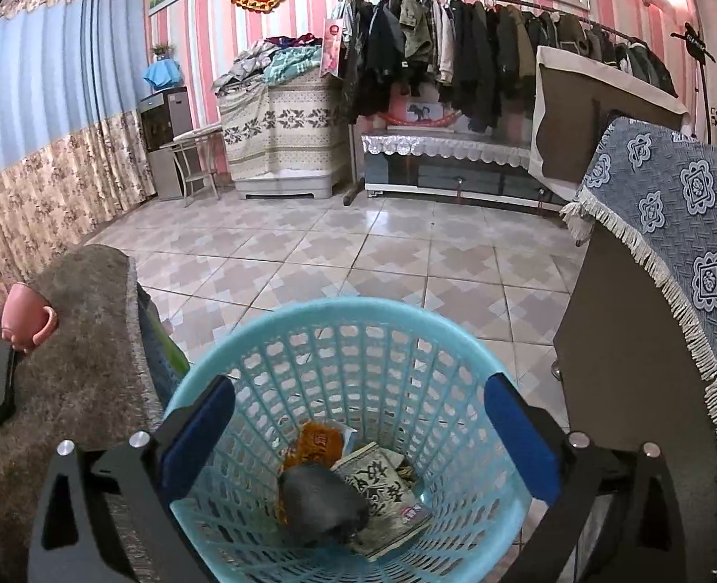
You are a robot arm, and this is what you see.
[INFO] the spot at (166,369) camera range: 32 cm
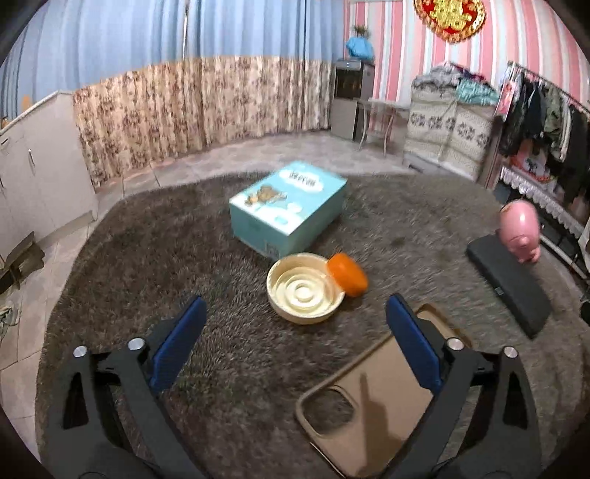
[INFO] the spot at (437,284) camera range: 19 cm
